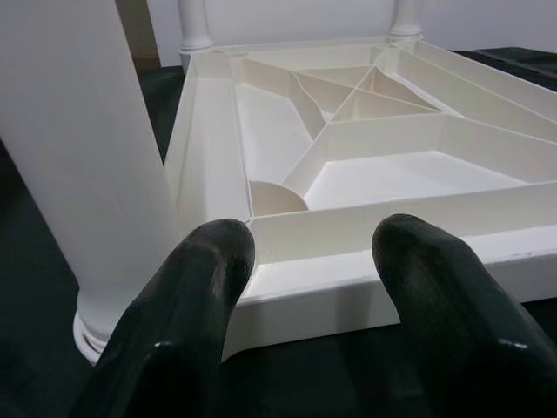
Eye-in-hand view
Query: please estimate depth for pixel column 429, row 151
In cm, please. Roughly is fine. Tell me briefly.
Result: The distance between the lens and pixel column 429, row 151 is 26 cm.
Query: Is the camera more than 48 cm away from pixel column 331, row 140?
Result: no
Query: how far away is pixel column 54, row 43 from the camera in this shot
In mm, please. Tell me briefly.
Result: Relative to the camera, pixel column 54, row 43 sits at a depth of 74 mm.
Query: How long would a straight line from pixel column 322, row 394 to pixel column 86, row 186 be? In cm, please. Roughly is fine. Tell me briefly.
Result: The distance of pixel column 322, row 394 from pixel column 86, row 186 is about 11 cm.
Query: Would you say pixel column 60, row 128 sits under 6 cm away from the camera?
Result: no
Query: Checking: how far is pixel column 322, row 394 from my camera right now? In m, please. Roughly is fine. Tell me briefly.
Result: Measured from the camera, pixel column 322, row 394 is 0.13 m away.
